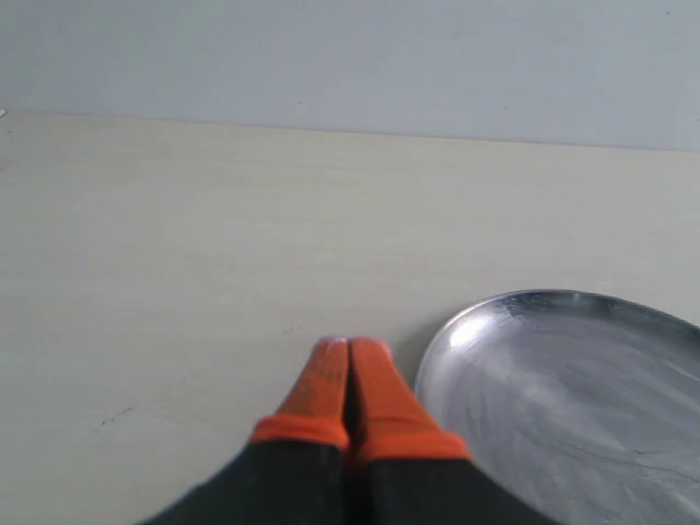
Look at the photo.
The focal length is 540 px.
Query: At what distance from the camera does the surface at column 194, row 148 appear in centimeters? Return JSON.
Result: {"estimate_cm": 60.6}
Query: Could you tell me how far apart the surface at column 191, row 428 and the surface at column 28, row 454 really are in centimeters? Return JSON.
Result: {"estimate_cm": 8.3}
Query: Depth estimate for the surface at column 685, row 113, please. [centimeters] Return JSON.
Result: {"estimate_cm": 67.1}
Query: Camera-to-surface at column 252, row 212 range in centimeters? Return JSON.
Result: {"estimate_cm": 50.3}
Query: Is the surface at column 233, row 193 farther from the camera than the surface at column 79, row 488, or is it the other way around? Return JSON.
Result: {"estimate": "surface at column 233, row 193"}
